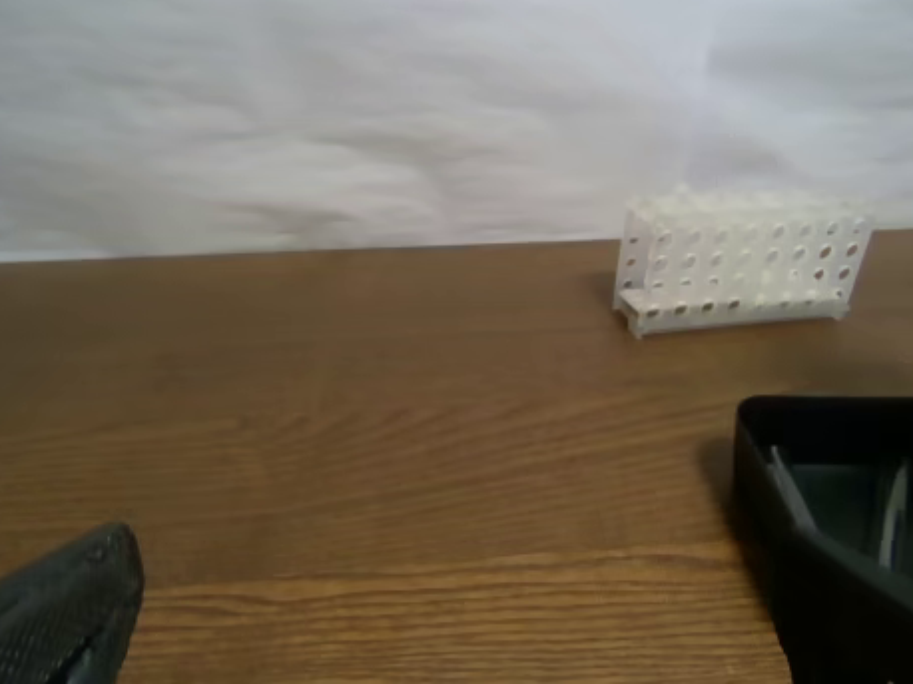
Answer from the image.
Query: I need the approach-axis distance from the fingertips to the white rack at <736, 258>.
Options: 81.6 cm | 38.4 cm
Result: 38.4 cm
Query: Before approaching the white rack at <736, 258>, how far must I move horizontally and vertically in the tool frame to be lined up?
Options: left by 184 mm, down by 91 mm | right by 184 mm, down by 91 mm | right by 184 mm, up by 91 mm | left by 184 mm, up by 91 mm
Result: right by 184 mm, down by 91 mm
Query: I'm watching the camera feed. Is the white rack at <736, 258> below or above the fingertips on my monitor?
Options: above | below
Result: above
